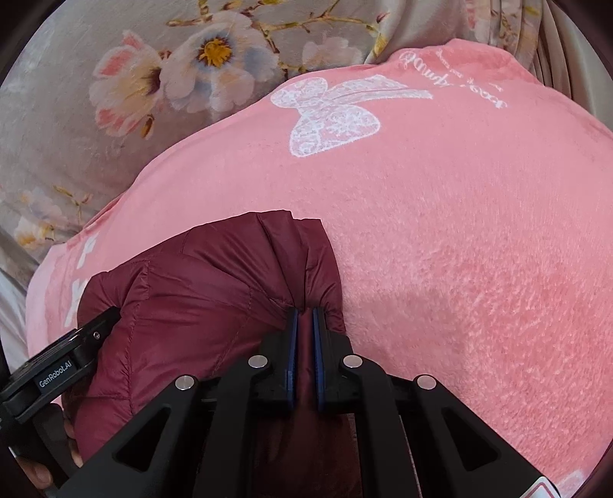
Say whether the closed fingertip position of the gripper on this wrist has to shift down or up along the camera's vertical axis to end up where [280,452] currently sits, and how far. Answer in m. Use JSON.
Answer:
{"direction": "down", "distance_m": 0.045}

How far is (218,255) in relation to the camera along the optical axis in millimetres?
128

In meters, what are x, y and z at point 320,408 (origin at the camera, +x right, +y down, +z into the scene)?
(0.004, 0.048, 0.064)

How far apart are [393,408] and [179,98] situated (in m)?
0.511

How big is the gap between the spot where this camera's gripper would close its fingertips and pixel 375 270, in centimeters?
4.7

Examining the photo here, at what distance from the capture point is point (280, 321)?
11.6 centimetres

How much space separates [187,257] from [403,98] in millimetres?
297

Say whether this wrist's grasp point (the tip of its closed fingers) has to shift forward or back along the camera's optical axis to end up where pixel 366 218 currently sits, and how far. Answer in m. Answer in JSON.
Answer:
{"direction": "forward", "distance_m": 0.028}

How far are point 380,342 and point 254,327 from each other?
0.062 m

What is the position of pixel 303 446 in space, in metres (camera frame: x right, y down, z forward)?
(-0.002, 0.077, 0.074)

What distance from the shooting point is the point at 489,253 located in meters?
0.109

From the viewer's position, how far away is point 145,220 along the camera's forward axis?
0.302 meters

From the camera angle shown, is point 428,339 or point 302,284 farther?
point 302,284

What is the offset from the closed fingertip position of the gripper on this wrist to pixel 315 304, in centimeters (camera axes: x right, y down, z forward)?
(0.3, -1.2, -1.0)

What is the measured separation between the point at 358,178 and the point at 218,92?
1.218 ft

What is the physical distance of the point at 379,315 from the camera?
0.383ft

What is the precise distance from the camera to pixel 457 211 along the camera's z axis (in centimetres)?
13.2

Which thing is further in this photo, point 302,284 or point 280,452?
point 302,284

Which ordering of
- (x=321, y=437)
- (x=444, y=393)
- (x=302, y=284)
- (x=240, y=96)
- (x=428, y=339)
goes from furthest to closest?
1. (x=240, y=96)
2. (x=302, y=284)
3. (x=428, y=339)
4. (x=321, y=437)
5. (x=444, y=393)

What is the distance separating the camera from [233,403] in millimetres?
55

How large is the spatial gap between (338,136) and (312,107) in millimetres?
115

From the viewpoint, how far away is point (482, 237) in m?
0.116

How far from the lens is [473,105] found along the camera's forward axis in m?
0.194

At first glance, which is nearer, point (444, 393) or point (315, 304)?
point (444, 393)

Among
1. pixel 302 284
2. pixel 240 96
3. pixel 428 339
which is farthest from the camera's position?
pixel 240 96

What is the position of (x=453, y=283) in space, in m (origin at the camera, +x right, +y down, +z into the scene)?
(0.078, 0.014, 0.109)

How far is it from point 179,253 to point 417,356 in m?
0.143
